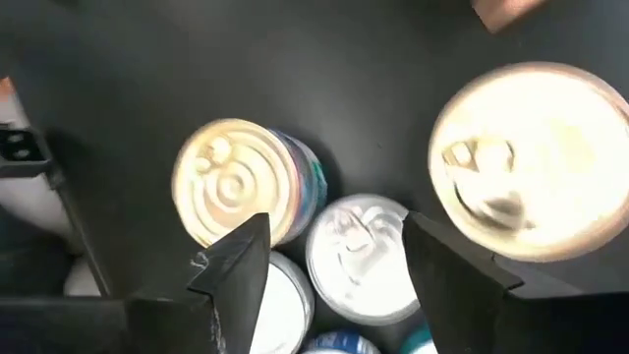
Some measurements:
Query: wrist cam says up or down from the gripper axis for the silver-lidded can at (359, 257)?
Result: down
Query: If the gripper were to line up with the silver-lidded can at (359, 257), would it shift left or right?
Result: right
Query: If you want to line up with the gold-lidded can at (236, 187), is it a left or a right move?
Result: left
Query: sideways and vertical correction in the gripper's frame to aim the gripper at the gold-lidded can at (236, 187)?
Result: left: 0.058 m; down: 0.022 m
